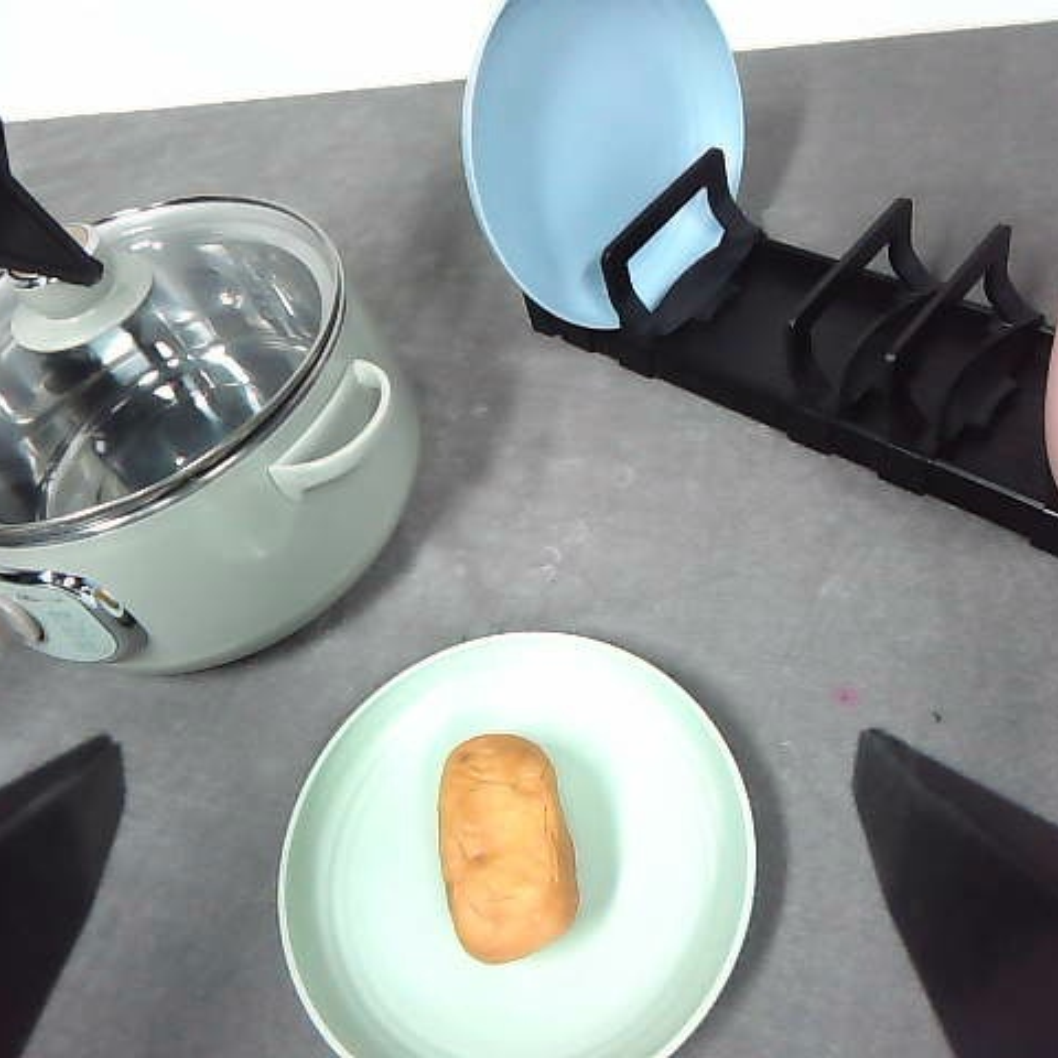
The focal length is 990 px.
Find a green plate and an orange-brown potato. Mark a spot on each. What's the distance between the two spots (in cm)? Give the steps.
Green plate: pixel (389, 981), depth ≈ 40.8 cm
Orange-brown potato: pixel (505, 843), depth ≈ 38.3 cm
Difference in the image plane ≈ 7.9 cm
Depth difference = 40.8 - 38.3 = 2.5 cm
Distance = sqrt(difference in the image plane^2 + depth difference^2) = sqrt(7.9^2 + 2.5^2) = 8.3 cm
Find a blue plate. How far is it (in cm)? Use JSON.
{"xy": [594, 98], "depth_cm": 56.6}
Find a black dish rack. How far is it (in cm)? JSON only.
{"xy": [898, 375], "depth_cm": 46.2}
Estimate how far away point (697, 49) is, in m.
0.582
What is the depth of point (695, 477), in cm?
53.4
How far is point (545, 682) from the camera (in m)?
0.468
